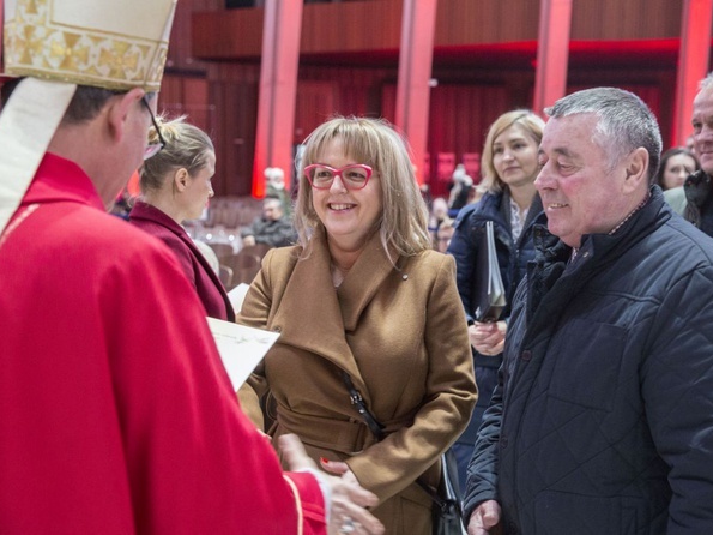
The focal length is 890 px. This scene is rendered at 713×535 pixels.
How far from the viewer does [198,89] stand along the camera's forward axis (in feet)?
64.0

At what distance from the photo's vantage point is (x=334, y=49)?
58.8ft

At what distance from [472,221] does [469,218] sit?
1.6 inches

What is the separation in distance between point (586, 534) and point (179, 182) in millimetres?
1437

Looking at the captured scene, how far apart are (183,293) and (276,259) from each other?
1.14 m

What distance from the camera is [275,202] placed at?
7.95 m

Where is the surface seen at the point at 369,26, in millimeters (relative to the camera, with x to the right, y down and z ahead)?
(258, -4682, 17326)

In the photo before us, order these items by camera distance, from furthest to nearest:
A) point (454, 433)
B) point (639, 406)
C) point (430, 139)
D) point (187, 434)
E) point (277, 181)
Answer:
point (430, 139)
point (277, 181)
point (454, 433)
point (639, 406)
point (187, 434)

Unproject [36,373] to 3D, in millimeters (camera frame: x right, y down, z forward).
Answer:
(-361, 120, 1011)

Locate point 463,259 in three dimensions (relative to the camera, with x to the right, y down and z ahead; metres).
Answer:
(0.40, -0.03, 3.29)

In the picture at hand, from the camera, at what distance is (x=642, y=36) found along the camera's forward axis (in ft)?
50.4

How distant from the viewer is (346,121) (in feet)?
7.24

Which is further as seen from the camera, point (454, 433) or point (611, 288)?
point (454, 433)

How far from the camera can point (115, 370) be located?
1.05m

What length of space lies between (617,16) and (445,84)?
17.9 ft

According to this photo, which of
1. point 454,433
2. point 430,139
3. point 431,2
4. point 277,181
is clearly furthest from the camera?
point 430,139

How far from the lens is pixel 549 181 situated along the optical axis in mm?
1769

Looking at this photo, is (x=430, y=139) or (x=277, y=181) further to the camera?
(x=430, y=139)

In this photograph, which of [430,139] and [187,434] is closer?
[187,434]

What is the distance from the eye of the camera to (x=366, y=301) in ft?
6.82

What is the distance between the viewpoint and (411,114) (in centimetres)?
1407

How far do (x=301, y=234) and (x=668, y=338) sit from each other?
1.06 meters

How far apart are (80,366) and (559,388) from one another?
0.95 metres
